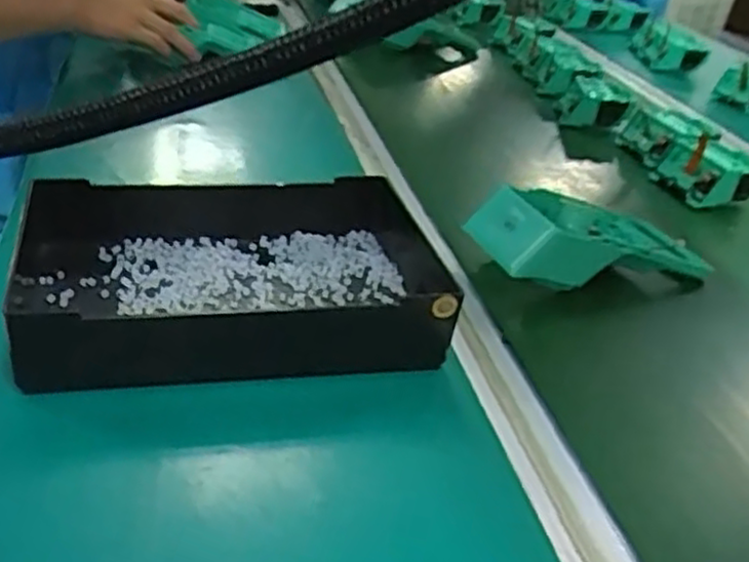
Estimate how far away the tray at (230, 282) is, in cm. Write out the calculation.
Opposite edges: (5, 294), (461, 291)
True size ≈ 30.0 cm
Size in the image = sqrt((461 - 5)^2 + (294 - 291)^2) = 456 px
Focal length ≈ 750 px
Distance from the camera = focal length * true size / size in the image = 750 * 30.0 / 456 = 49.3 cm
